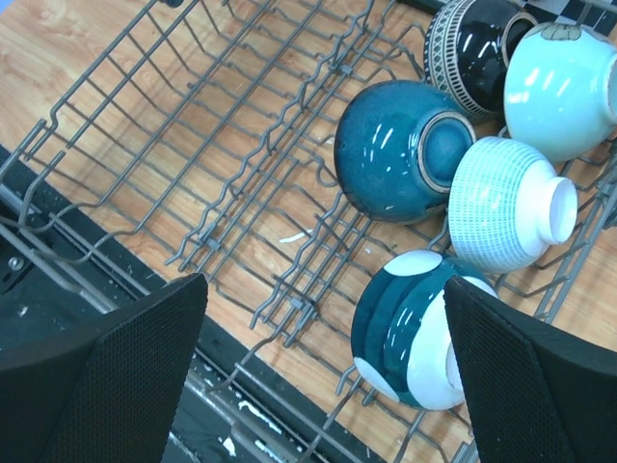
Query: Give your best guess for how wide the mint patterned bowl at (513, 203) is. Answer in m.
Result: Around 0.094 m across.
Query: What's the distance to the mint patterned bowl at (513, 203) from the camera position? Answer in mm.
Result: Close to 285 mm.
